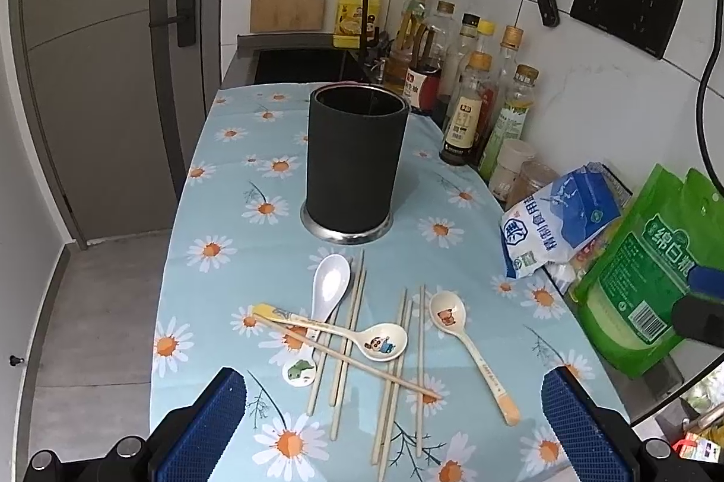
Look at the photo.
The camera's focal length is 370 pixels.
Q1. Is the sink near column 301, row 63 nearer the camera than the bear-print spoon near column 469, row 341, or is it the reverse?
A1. The sink near column 301, row 63 and the bear-print spoon near column 469, row 341 differ in depth, and the closer of them is the bear-print spoon.

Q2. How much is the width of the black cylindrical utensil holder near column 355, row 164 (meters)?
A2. Measured across, the black cylindrical utensil holder near column 355, row 164 comes to 0.102 meters.

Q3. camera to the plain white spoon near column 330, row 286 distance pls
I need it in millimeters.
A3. The range from the camera to the plain white spoon near column 330, row 286 is 370 millimeters.

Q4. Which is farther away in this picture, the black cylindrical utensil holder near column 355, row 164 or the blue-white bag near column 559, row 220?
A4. Comparing how far the black cylindrical utensil holder near column 355, row 164 and the blue-white bag near column 559, row 220 are from the camera, the farther is the blue-white bag.

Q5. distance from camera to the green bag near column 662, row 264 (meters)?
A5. Looking through the camera, the green bag near column 662, row 264 is about 0.310 meters away.

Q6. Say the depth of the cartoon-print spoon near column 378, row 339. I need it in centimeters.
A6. In this image, the depth of the cartoon-print spoon near column 378, row 339 is roughly 34.8 centimeters.

